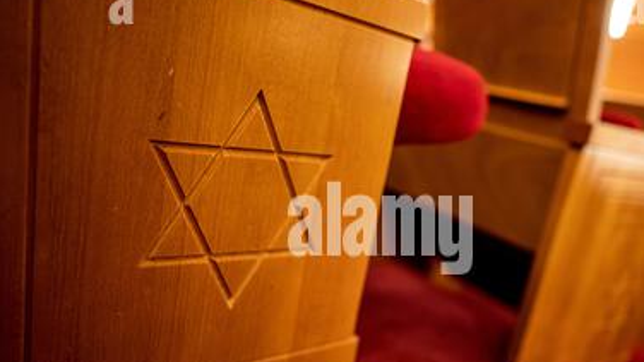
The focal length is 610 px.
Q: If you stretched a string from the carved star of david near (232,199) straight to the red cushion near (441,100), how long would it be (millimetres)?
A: 293 millimetres
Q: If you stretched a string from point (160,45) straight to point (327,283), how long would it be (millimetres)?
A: 282 millimetres
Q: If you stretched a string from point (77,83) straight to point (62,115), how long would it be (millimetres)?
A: 25 millimetres
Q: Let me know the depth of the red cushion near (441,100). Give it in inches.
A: 27.7 inches
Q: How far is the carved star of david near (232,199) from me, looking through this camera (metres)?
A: 0.527 metres
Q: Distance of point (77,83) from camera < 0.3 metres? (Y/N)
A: N
